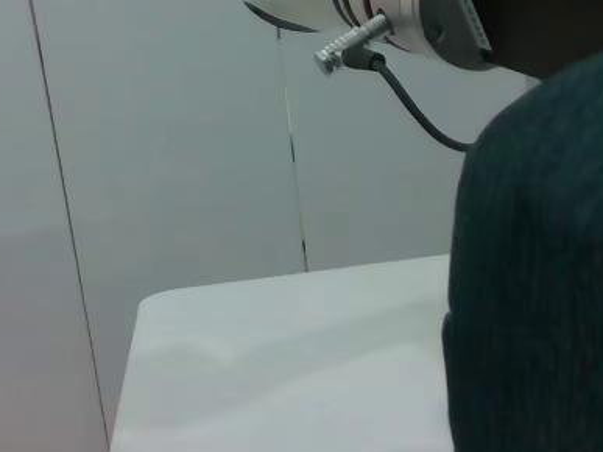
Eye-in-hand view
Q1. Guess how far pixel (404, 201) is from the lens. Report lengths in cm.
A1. In this image, the depth of pixel (404, 201) is roughly 151.1 centimeters.

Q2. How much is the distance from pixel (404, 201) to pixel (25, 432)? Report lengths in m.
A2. distance from pixel (404, 201) to pixel (25, 432) is roughly 0.762 meters

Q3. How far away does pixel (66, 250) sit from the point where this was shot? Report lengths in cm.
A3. The estimated depth of pixel (66, 250) from the camera is 155.2 centimeters.

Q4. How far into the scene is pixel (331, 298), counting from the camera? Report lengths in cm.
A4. In camera coordinates, pixel (331, 298) has a depth of 68.5 centimeters.

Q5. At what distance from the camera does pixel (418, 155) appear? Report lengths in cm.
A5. The camera sees pixel (418, 155) at a depth of 148.8 centimeters.

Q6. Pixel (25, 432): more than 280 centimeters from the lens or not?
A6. No.

